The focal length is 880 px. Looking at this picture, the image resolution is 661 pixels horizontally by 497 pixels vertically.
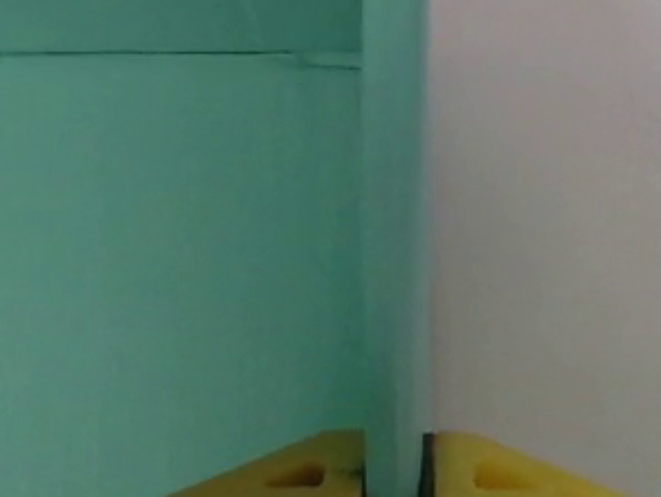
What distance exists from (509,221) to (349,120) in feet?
0.09

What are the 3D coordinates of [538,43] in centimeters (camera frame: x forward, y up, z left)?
(12.3, 3.0, -3.0)

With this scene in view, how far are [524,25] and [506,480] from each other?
2.70 inches

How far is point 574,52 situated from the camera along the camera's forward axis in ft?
0.40

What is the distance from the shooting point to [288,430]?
0.13 meters

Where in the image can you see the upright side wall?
(392,201)

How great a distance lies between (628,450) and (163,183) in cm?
7.6

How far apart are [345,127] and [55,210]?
0.144 feet

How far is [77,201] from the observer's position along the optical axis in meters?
0.13

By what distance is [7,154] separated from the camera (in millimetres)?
132

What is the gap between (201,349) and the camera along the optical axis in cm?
12.8

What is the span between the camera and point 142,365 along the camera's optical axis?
0.13 metres

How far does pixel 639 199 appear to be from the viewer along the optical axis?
0.399 ft

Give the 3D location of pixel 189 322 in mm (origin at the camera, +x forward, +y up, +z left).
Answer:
(128, -10, 20)

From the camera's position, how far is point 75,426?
131 mm
